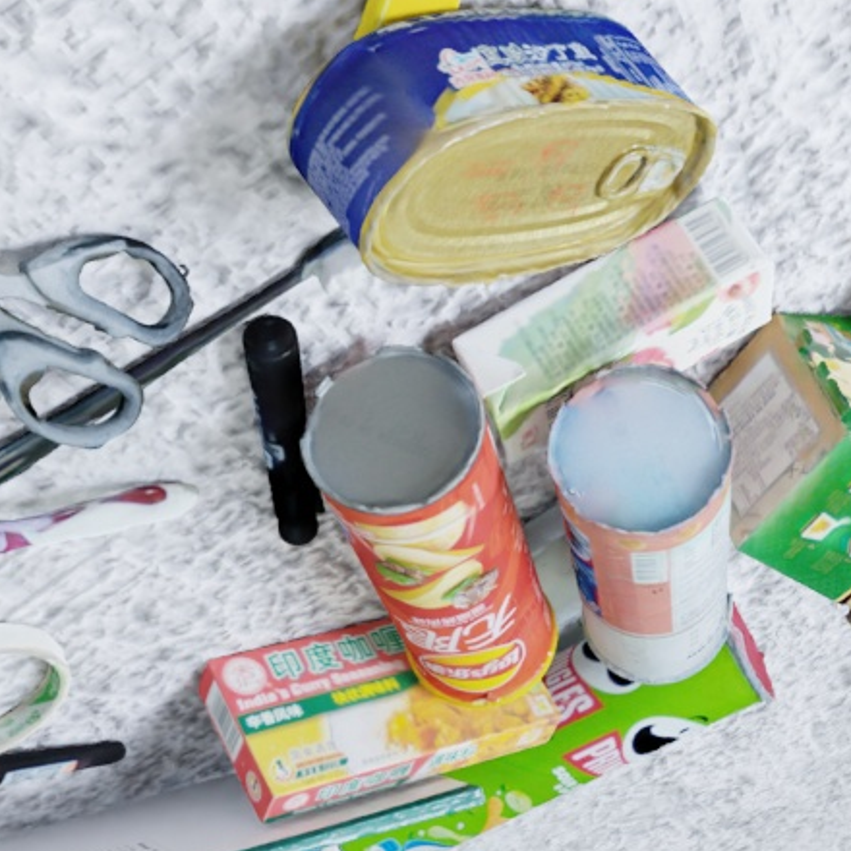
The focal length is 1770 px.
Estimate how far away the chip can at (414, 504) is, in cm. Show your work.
Edges: (359, 362), (521, 689)
Real size across the view ≈ 15.1 cm
Size in pixels = √((521 - 359)² + (689 - 362)²) = 365 px
Distance from the camera = focal length · real size / size in pixels = 1770 · 15.1 / 365 = 73.2 cm
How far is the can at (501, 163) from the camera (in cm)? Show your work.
Edges: (308, 185), (708, 114)
Real size across the view ≈ 12.8 cm
Size in pixels = √((708 - 308)² + (185 - 114)²) = 406 px
Distance from the camera = focal length · real size / size in pixels = 1770 · 12.8 / 406 = 55.8 cm
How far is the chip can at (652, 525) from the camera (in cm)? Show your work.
Edges: (620, 367), (689, 676)
Real size across the view ≈ 13.3 cm
Size in pixels = √((689 - 620)² + (676 - 367)²) = 317 px
Distance from the camera = focal length · real size / size in pixels = 1770 · 13.3 / 317 = 74.3 cm
